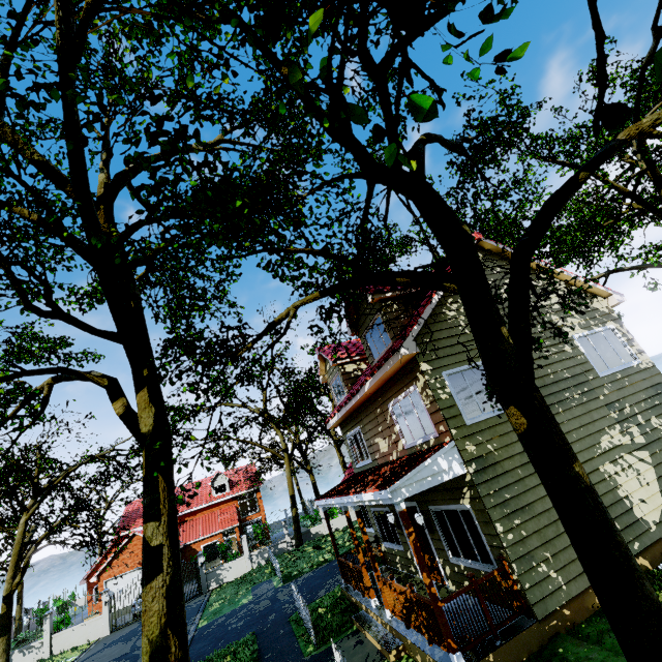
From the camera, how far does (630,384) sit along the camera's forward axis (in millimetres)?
9867

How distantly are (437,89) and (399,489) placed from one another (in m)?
7.12

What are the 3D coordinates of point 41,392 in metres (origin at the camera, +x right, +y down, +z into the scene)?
(-9.25, 1.97, 10.59)

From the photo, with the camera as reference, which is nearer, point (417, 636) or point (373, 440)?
point (417, 636)

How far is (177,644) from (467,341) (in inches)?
349

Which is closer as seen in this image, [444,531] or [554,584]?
[554,584]

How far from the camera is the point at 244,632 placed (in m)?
13.0

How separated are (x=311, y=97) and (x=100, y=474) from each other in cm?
1964

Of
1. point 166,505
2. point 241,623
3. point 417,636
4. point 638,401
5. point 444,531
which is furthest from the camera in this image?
point 241,623

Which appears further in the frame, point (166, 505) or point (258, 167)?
point (258, 167)

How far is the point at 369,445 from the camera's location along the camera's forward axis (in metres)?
12.4

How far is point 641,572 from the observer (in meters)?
2.75

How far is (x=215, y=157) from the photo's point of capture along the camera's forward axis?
3.16 m

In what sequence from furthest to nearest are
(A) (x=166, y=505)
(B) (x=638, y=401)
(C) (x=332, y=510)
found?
(C) (x=332, y=510) → (B) (x=638, y=401) → (A) (x=166, y=505)

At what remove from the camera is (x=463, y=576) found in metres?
8.38

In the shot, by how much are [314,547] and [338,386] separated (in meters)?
18.6

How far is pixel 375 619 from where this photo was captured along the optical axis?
9.23 metres

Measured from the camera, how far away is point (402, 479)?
7.05 meters

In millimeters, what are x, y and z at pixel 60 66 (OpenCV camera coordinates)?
(-4389, -4288, 5371)

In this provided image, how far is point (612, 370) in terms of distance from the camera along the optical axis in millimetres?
9938

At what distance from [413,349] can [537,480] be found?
4.14 meters

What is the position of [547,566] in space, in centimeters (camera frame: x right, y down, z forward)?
(451, 490, 689)

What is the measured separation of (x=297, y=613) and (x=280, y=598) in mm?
3560
